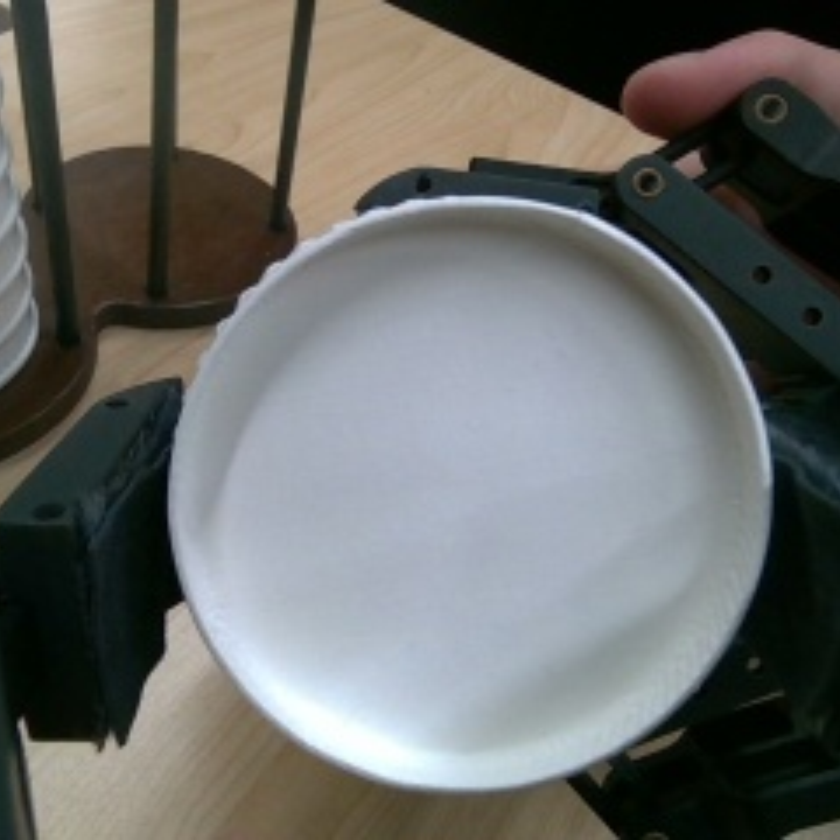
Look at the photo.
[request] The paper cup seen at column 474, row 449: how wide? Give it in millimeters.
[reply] 59 mm
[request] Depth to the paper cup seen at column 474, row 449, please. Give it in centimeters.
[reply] 7.9 cm
